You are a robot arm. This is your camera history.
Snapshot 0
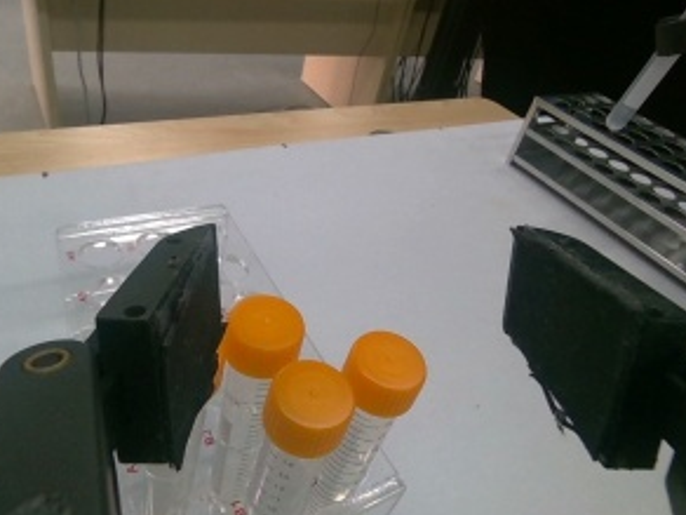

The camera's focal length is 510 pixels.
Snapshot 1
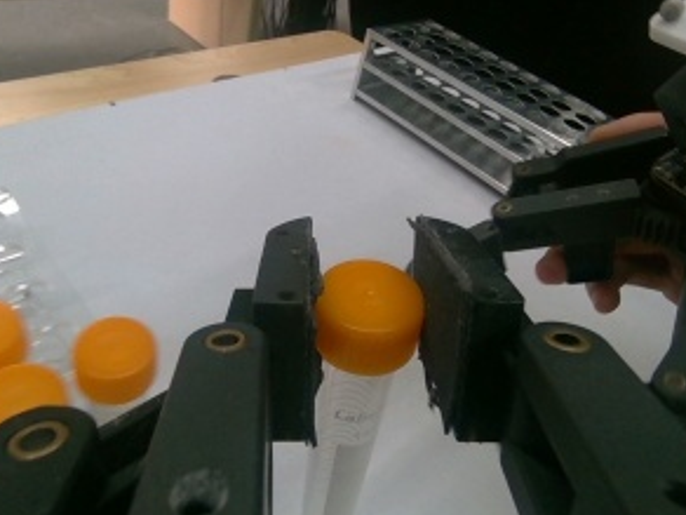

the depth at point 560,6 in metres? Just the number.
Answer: 1.054
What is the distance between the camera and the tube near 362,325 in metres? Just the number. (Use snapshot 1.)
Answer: 0.096
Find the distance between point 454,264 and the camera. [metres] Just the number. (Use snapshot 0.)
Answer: 0.384
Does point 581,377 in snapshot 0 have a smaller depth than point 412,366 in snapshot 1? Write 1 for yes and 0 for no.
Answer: 1
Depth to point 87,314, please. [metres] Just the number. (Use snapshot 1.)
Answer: 0.271
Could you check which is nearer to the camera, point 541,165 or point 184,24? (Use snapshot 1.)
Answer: point 541,165
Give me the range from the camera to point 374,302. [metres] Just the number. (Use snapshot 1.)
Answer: 0.101
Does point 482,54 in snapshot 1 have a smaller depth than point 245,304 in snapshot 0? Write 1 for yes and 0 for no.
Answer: 0
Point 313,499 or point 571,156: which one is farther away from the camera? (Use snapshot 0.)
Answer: point 571,156
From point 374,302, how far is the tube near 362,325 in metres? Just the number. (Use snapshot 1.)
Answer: 0.007
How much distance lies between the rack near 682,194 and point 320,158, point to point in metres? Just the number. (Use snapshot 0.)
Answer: 0.303
